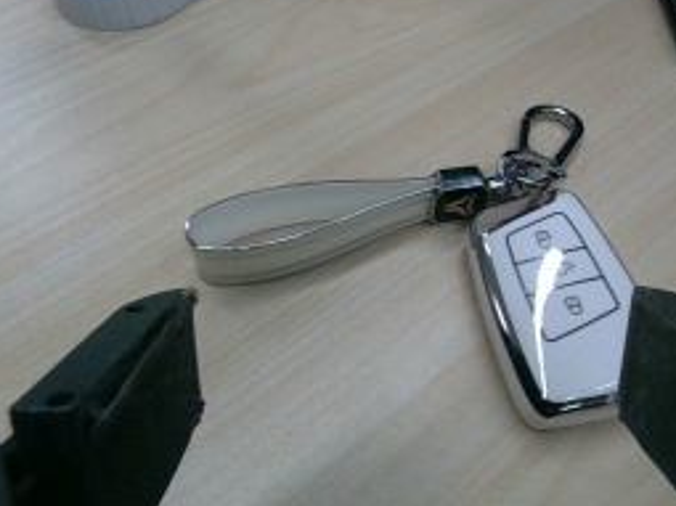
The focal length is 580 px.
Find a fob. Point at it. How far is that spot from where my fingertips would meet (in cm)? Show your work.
Where the fingertips would meet: at (415, 316), depth ≈ 11.4 cm
Fob: at (555, 284), depth ≈ 15.2 cm
Forward = object depth - fingertip depth = 15.2 - 11.4 = 3.8 cm
Right of the fingertips ≈ 4.0 cm
Down from the fingertips ≈ -0.6 cm
Total distance = √(forward² + right² + down²) = √(3.8² + 4.0² + (-0.6)²) = 5.5 cm
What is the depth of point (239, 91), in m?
0.21
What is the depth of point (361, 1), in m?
0.25
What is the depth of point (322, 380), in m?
0.15
